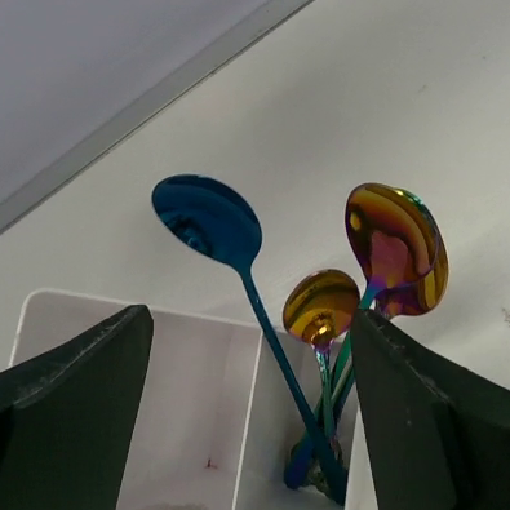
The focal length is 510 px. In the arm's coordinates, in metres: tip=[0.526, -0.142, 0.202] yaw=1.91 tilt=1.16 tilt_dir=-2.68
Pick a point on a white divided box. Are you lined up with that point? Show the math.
White divided box: pixel (205, 497)
Going straight down, the gripper lands at: (307, 344)
Gap right in the picture: about -0.065 m
Gap up in the picture: about -0.076 m
Picture right, in the arm's axes = (cos(yaw), sin(yaw)) = (cos(1.91), sin(1.91)) = (-0.333, 0.943)
Picture up, in the arm's axes = (-sin(yaw), cos(yaw)) = (-0.943, -0.333)
Move = gap right * picture right + gap up * picture up = -0.065 * (-0.333, 0.943) + (-0.076) * (-0.943, -0.333) = (0.093, -0.036) m
Target = tip + move = (0.526, -0.142) + (0.093, -0.036) = (0.619, -0.178) m
Length of the move = sqrt(0.093^2 + (-0.036)^2) = 0.100 m
Lined up (within 0.02 m)? 0.100 >= 0.02, so no
